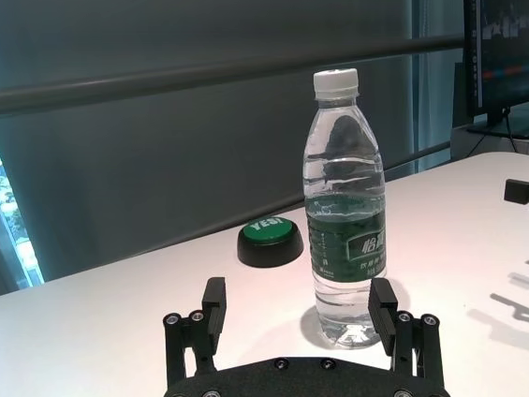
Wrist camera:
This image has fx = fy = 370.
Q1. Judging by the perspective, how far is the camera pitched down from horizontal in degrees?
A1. 21 degrees

